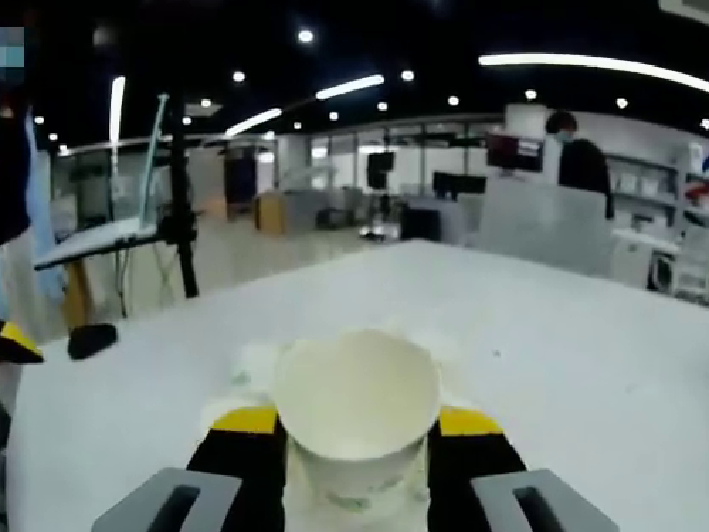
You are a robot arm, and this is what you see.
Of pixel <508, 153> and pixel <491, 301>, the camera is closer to pixel <491, 301>.
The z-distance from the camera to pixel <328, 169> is 508.2cm.
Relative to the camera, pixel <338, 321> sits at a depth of 46.7cm.
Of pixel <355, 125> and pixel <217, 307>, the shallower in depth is pixel <217, 307>.
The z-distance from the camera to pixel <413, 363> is 10.3cm.
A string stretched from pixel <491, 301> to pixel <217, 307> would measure 51.9cm.
